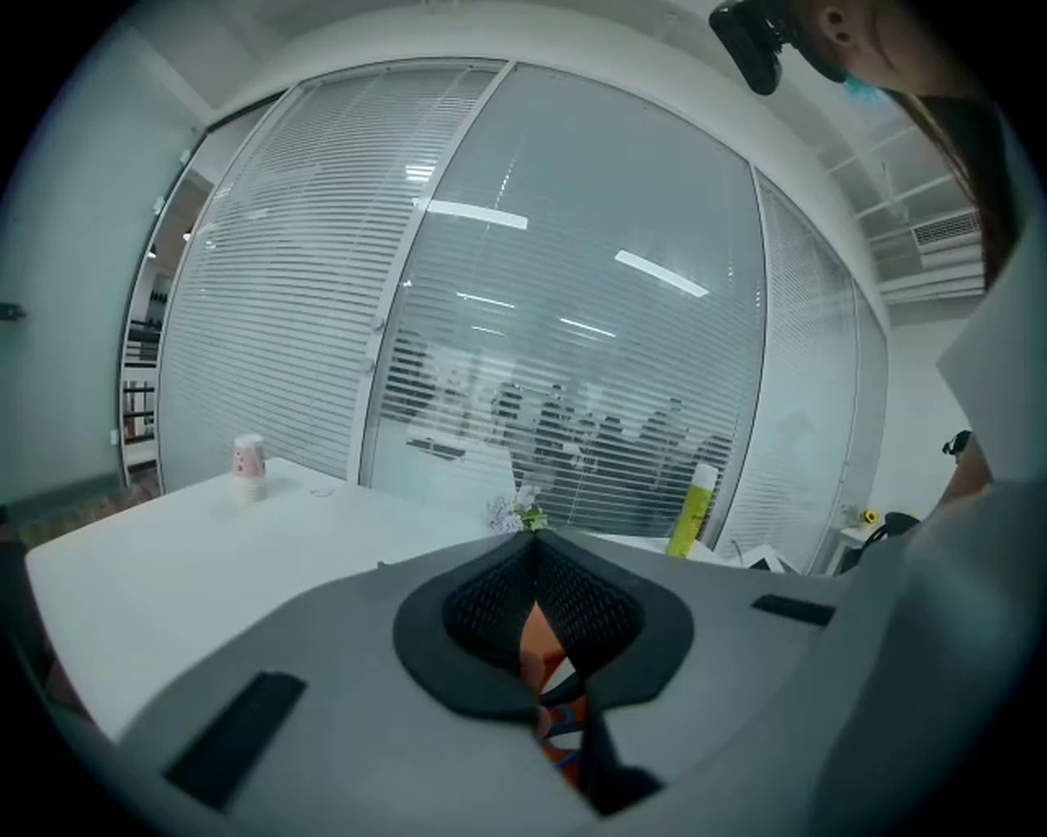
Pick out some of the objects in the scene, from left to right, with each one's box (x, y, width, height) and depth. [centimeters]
1. white window blind: [363, 67, 401, 469], 54.9 cm
2. small potted flower: [488, 484, 60, 49], 46.3 cm
3. yellow-green bottle: [666, 463, 52, 94], 49.4 cm

